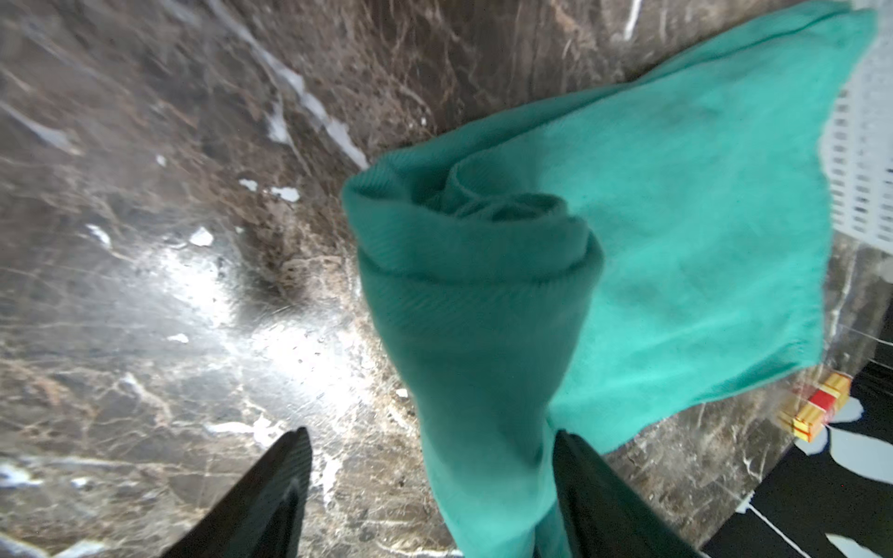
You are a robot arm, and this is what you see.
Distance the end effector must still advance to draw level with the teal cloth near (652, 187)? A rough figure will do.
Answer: about 9 centimetres
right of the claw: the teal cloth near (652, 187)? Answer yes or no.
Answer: yes
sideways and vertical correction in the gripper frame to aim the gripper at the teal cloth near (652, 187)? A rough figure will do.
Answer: 11 centimetres to the right, 5 centimetres up
